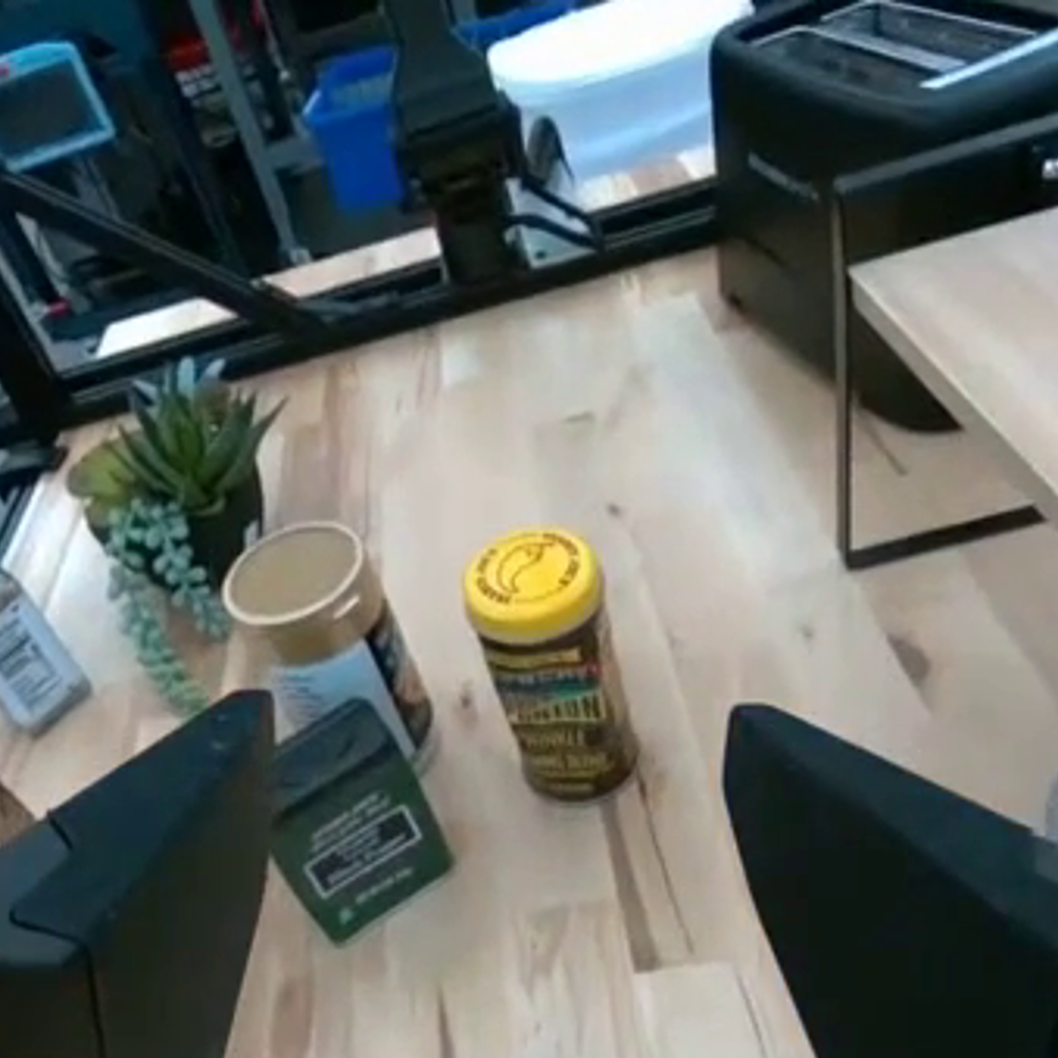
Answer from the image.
* **width of the yellow-lidded jar at pixel x=538, y=613:** 4.3 centimetres
* **depth at the yellow-lidded jar at pixel x=538, y=613:** 34.1 centimetres
